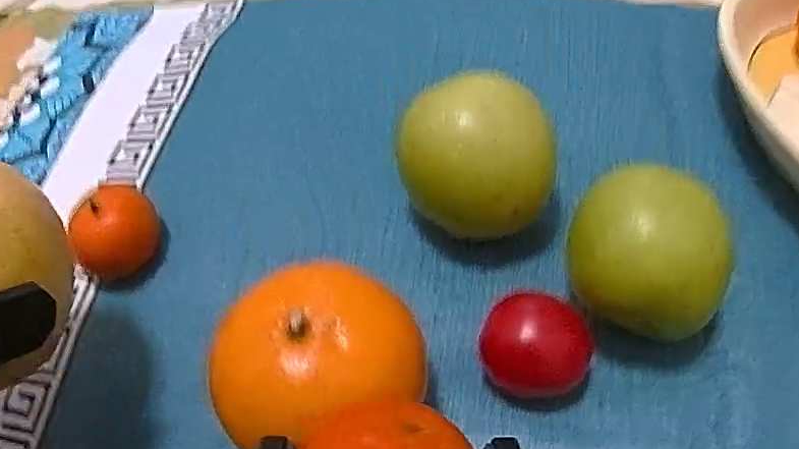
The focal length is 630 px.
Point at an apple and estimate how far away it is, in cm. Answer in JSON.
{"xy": [475, 153], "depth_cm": 18.7}
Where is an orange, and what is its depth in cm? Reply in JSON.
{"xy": [318, 336], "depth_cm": 15.5}
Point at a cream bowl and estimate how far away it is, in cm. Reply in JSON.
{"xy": [758, 10], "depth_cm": 24.0}
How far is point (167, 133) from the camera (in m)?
0.281
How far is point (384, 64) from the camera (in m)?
0.283
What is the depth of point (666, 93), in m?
0.249
